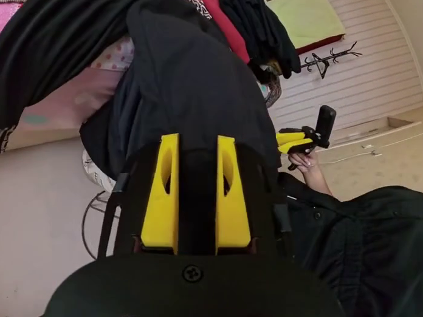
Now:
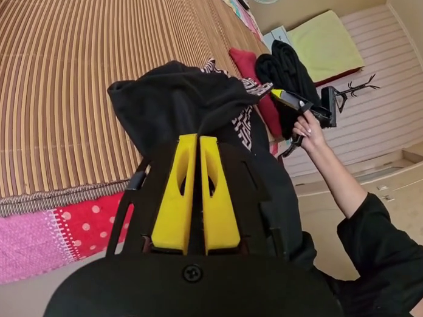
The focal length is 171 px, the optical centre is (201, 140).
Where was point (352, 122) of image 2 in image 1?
[335, 89]
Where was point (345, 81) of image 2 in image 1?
[327, 48]
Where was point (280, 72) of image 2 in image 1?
[242, 3]
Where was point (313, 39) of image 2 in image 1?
[293, 8]
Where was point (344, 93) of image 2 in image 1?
[325, 60]
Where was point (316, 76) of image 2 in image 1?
[297, 42]
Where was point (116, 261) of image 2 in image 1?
on the gripper
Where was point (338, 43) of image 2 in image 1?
[318, 11]
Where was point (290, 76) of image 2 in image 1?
[253, 6]
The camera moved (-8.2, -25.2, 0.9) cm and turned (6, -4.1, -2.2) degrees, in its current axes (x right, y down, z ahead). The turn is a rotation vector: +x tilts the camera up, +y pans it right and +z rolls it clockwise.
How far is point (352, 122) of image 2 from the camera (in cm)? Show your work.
Same point in image 1: (335, 89)
Lens distortion: too large to triangulate
Depth ≈ 234.4 cm
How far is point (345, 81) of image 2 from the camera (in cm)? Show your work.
Same point in image 1: (327, 48)
Lens distortion: too large to triangulate
Depth ≈ 225.7 cm
